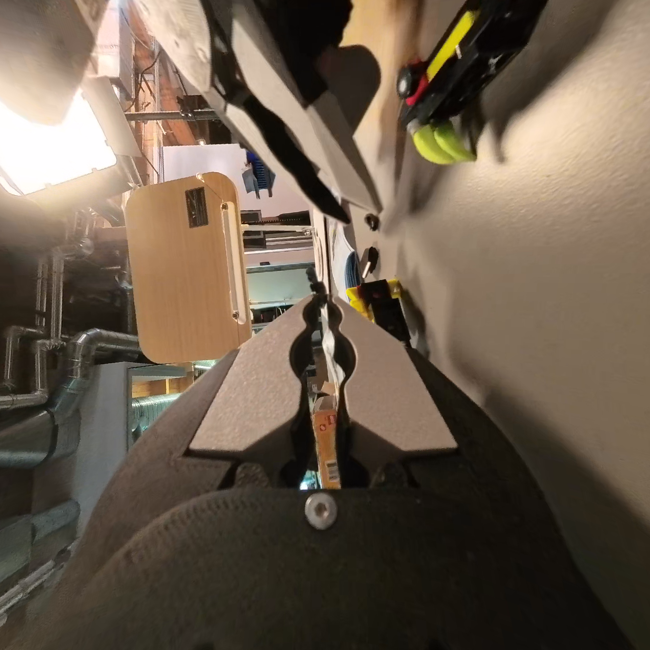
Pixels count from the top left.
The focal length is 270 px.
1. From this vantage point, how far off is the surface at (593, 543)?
6.5 cm.
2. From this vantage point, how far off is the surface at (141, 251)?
52.7 cm.
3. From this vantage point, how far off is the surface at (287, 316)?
11.3 cm.
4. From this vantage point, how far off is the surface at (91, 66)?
349.2 cm.
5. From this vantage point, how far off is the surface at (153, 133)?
491.0 cm.
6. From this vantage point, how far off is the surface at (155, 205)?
51.8 cm.
